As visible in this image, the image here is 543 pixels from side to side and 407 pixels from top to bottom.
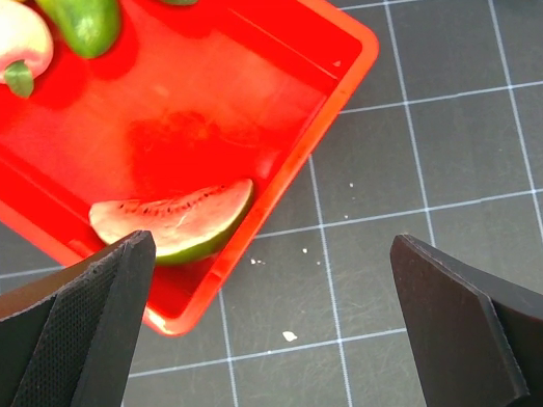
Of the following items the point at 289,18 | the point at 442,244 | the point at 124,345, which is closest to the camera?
the point at 124,345

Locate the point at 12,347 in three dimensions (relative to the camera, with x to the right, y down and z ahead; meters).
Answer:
(-0.045, 0.025, 0.072)

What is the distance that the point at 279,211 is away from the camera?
1.288 ft

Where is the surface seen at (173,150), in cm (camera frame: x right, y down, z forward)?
(-9.5, -5.2, 39.7)

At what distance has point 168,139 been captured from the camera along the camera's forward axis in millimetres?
398

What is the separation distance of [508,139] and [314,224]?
0.21 meters

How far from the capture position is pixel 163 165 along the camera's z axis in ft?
1.30

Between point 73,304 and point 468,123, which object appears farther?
point 468,123

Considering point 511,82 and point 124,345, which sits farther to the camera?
point 511,82

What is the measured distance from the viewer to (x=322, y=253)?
1.274ft

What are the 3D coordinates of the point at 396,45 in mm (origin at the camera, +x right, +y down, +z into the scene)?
(127, -161, 406)

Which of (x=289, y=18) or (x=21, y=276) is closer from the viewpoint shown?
(x=289, y=18)

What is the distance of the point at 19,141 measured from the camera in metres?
0.40

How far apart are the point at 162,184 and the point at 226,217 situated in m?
0.09

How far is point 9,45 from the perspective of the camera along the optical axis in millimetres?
343

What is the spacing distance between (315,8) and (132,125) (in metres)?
0.20

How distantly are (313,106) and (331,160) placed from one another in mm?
56

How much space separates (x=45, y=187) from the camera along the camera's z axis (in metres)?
0.39

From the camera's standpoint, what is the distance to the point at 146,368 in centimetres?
38.1

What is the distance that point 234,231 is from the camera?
347 mm

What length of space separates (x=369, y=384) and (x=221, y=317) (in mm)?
150

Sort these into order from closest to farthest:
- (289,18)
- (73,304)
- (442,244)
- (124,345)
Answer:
(73,304), (124,345), (289,18), (442,244)

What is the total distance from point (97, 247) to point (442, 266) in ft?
1.01
